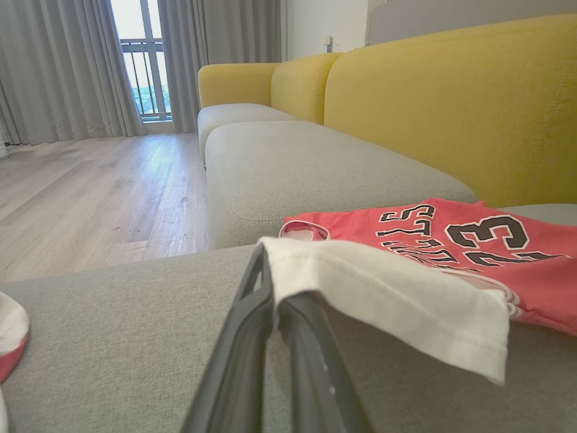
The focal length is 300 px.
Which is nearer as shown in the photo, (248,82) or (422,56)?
(422,56)

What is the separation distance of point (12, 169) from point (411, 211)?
2.78 metres

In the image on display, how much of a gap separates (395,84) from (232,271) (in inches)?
36.03

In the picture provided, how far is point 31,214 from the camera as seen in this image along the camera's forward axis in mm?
1325

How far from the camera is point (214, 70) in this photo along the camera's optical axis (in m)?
2.44

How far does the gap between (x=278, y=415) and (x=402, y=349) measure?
9.5cm

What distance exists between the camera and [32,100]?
9.234 ft

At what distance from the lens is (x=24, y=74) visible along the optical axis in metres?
2.72

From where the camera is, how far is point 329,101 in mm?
1478

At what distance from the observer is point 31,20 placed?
102.22 inches

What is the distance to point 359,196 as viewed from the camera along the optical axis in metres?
0.58

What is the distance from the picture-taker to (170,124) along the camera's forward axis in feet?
10.89

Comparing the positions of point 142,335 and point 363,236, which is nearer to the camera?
point 142,335

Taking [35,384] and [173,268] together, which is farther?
[173,268]

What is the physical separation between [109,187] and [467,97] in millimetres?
1748

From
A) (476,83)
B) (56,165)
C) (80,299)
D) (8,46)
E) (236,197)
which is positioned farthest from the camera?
(8,46)

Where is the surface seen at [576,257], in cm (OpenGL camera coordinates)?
(25.4, -3.6, -26.1)

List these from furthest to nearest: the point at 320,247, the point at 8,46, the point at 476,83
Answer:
the point at 8,46, the point at 476,83, the point at 320,247

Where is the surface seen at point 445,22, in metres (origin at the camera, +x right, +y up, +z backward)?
(0.596, 0.735, -1.150)

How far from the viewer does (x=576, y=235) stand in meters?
0.31

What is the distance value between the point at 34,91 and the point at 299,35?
265.6 cm

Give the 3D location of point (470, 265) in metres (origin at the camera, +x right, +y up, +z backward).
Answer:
(0.162, -0.044, -0.267)

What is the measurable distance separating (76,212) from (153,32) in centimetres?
258.3
